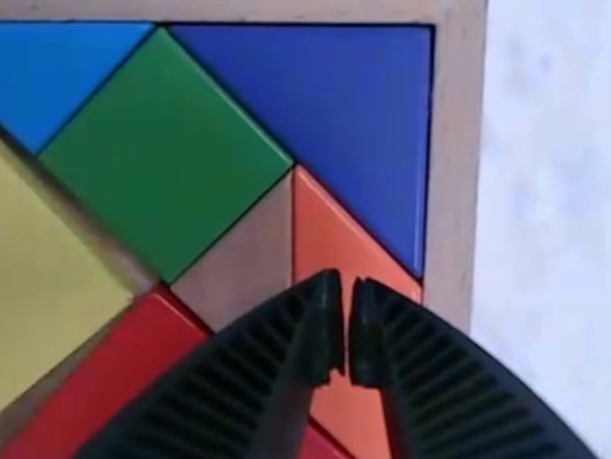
Which horizontal direction must the green square at [164, 157] itself travel to be centred in the picture?
right
Is the green square at [164, 157] skinnier than 8 cm? (yes/no)
yes
